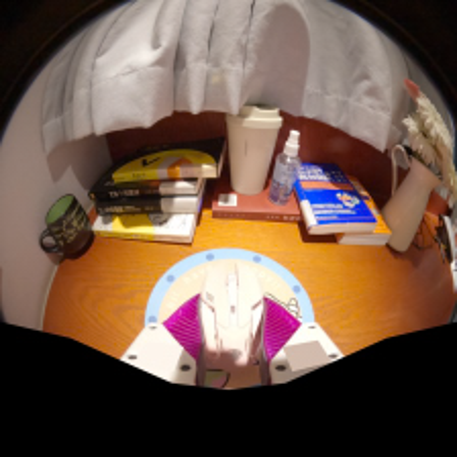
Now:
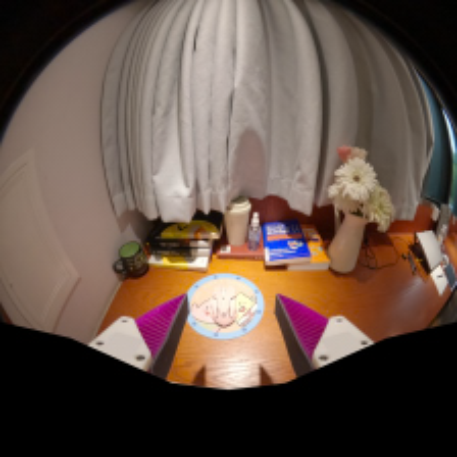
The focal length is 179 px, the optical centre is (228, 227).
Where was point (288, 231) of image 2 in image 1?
[331, 179]
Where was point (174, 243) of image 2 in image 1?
[131, 190]
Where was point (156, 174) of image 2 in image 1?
[103, 54]
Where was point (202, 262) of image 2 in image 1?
[184, 224]
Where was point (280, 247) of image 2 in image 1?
[327, 203]
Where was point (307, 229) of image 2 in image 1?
[352, 181]
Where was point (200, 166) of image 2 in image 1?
[194, 24]
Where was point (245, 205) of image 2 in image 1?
[274, 114]
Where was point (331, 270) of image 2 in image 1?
[389, 247]
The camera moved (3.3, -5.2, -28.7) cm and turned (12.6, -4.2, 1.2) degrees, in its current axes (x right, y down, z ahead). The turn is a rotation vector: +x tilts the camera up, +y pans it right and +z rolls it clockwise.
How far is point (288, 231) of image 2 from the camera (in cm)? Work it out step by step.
Match in image 1: (331, 179)
Lens distortion: too large to triangulate
Depth by eye ≈ 62.3 cm
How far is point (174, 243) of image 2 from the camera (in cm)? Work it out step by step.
Match in image 1: (131, 190)
Lens distortion: too large to triangulate
Depth by eye ≈ 58.2 cm
